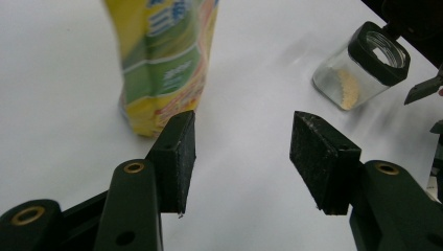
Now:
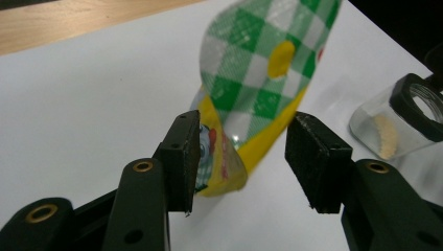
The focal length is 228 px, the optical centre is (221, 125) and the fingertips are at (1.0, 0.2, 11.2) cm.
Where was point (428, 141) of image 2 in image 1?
[384, 87]
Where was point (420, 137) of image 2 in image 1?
[377, 84]
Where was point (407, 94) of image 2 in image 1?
[365, 43]
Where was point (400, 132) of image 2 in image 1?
[360, 82]
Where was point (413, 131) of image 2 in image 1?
[371, 79]
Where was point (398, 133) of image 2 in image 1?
[359, 84]
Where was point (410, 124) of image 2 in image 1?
[368, 73]
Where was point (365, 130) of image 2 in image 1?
[328, 83]
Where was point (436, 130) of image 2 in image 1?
[391, 75]
